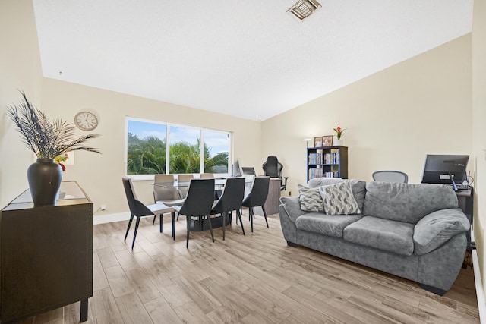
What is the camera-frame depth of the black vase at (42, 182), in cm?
140.4
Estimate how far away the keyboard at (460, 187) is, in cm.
264.4
